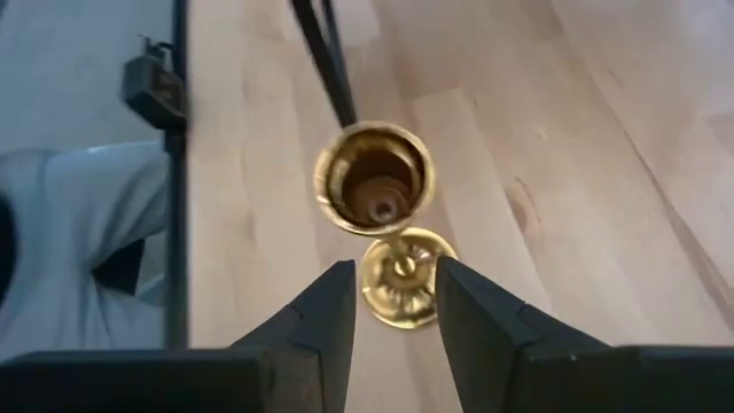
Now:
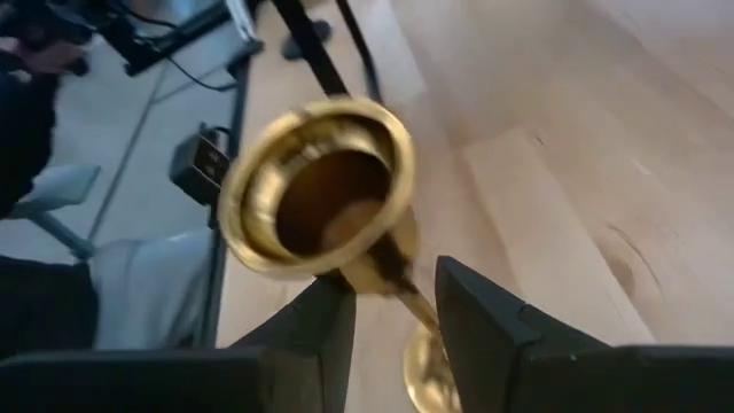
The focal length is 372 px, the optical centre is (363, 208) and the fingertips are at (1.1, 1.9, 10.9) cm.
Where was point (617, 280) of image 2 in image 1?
[515, 220]
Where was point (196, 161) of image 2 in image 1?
[153, 87]
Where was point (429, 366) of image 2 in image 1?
[382, 276]
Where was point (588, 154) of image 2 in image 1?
[508, 117]
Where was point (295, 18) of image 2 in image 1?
out of view
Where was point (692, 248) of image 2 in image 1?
[566, 200]
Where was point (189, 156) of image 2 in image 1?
[145, 82]
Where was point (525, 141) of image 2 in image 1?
[463, 100]
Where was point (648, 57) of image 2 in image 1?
[561, 41]
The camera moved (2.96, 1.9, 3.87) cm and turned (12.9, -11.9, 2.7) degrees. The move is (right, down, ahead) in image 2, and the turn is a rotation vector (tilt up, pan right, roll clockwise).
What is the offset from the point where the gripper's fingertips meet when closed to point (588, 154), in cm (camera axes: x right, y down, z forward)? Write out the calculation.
In image 1: (508, 117)
Lens distortion: small
With the camera's turn undone = (508, 117) rotated by (-12.9, 11.9, -2.7) degrees = (597, 189)
Disparity in y = 189 − 154 = 35 px
Pixels from centre = 189 − 208 = -19 px
Depth = (focal length × move down − pixels from centre × move ahead) ÷ disparity = (372 × 1.9 − (-19) × 3.87) ÷ 35 = (706.8 − (-73.53)) ÷ 35 = 780.33 ÷ 35 = 22.3 cm
Right of the camera = (x − centre x) × depth ÷ focal length = (588 − 363) × 22.3 ÷ 372 = 13.5 cm
Down from the camera = (y − centre y) × depth ÷ focal length = (154 − 208) × 22.3 ÷ 372 = -3.2 cm
Offset = (right, down, depth) − fingertips = (13.5, -3.2, 22.3) − (1.1, 1.9, 10.9) = (12.4, -5.1, 11.4) cm
Is that point where the fingertips would close? no
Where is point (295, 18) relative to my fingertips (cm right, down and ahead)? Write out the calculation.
In image 1: out of view, so can't triangulate
Estimated depth ≈ 15.8 cm
Right of the camera = (x − centre x) × depth ÷ focal length = (295 − 363) × 15.8 ÷ 372 = -2.9 cm
Down from the camera = (y − centre y) × depth ÷ focal length = (18 − 208) × 15.8 ÷ 372 = -8.1 cm
Offset = (right, down, depth) − fingertips = (-2.9, -8.1, 15.8) − (1.1, 1.9, 10.9) = (-4.0, -10.0, 4.9) cm
Is that point where the fingertips would close? no
